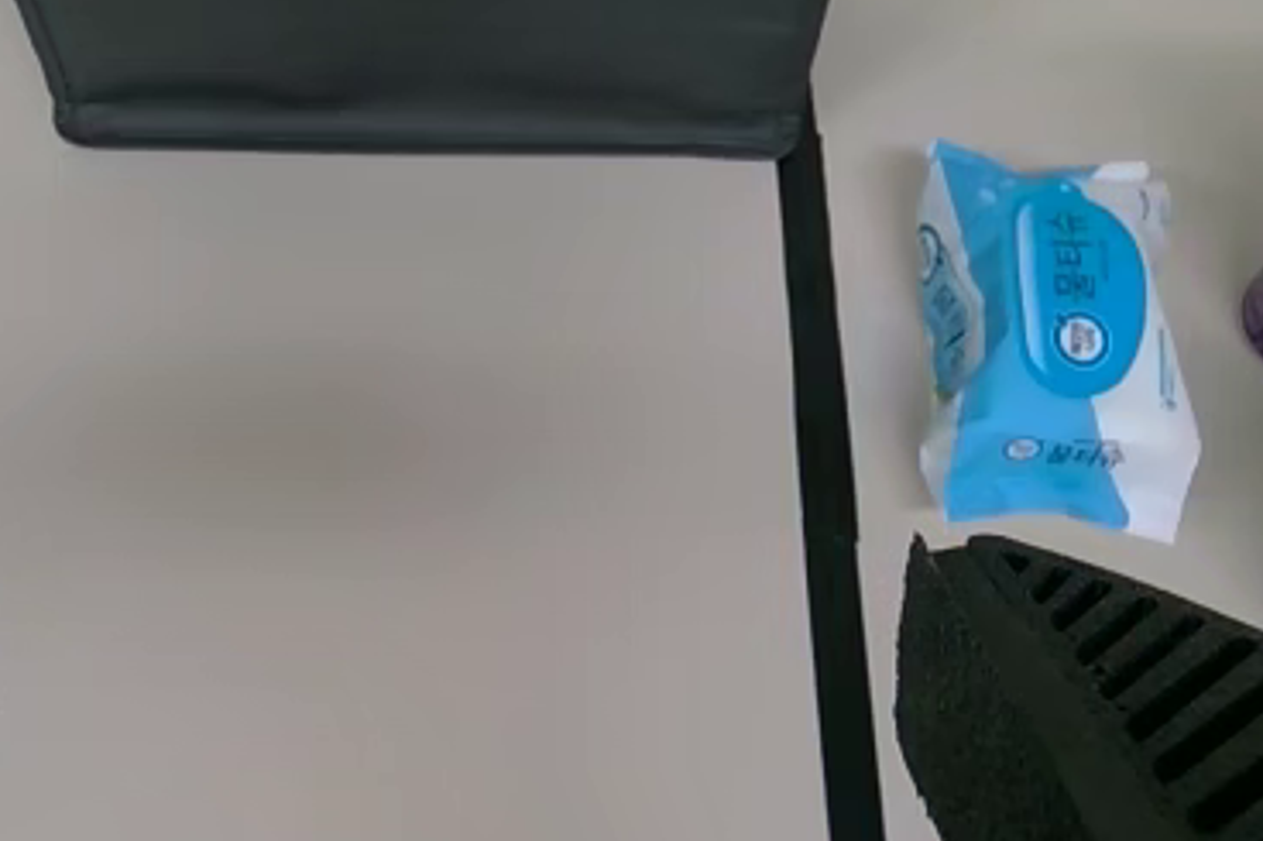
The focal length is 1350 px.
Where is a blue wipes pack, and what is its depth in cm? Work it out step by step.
Pixel: (1062, 417)
Opposite edges: (1060, 173), (1060, 513)
Size in the image = 513 - 173 = 340 px
Actual size ≈ 12.0 cm
Depth = focal length * actual size / size in the image = 1350 * 12.0 / 340 = 47.6 cm
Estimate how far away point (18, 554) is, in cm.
46.5
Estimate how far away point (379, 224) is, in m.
0.525
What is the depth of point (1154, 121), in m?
0.555
